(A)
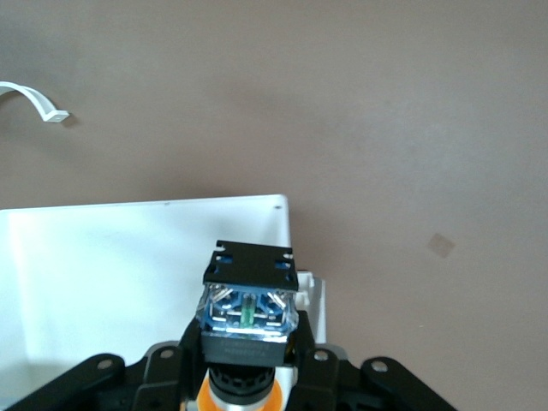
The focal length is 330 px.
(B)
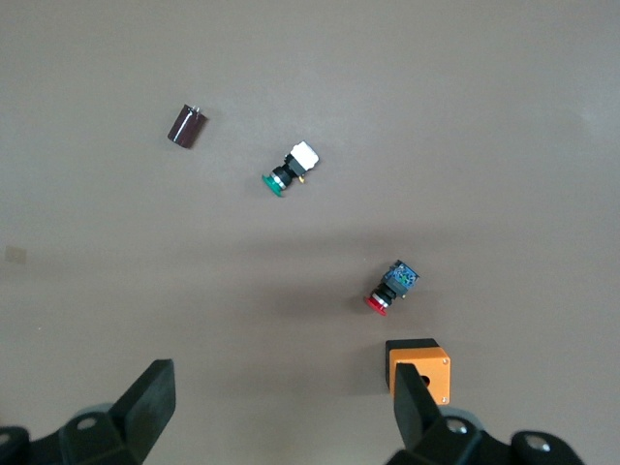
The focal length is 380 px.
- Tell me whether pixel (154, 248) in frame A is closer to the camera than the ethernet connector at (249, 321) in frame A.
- no
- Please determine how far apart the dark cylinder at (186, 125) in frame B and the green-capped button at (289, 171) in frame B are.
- 14.9 cm
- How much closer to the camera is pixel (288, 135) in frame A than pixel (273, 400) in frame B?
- 13.3 cm
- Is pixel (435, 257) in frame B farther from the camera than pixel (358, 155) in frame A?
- yes
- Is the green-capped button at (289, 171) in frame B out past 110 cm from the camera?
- no
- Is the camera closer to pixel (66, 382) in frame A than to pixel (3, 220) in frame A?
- yes
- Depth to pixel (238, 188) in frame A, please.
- 47.4 cm
